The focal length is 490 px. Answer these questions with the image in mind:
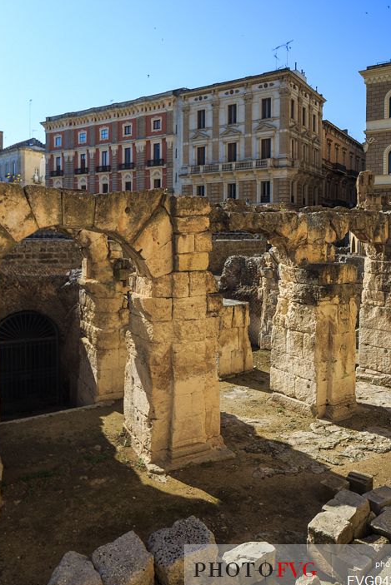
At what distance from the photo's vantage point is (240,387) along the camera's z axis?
10.6m

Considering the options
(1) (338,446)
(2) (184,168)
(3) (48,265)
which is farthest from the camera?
(2) (184,168)

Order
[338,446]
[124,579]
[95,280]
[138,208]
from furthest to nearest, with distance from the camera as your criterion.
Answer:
[95,280], [338,446], [138,208], [124,579]

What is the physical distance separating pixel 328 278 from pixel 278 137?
2355 cm

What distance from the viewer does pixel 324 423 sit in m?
8.44

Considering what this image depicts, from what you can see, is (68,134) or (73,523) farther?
(68,134)

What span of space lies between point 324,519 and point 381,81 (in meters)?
26.5

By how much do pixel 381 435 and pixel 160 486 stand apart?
3949 mm

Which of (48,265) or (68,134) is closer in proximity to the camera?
(48,265)

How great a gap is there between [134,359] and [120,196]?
2391mm

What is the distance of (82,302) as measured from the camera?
10.1m

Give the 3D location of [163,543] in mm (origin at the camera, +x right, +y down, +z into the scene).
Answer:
(-275, 2183, 4236)

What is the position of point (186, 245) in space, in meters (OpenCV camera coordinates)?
(-0.12, -0.65, 6.75)

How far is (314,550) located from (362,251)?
15.6 metres

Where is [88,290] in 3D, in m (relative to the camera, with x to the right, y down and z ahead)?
(-2.02, -0.05, 9.38)

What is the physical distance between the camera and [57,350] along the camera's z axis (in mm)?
11736

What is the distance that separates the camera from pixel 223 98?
105 ft

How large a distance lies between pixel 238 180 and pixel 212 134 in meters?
3.66

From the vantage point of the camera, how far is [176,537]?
4341mm

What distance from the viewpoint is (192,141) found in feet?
110

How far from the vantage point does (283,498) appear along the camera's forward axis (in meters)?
6.04

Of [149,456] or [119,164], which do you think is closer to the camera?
[149,456]

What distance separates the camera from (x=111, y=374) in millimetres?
9414
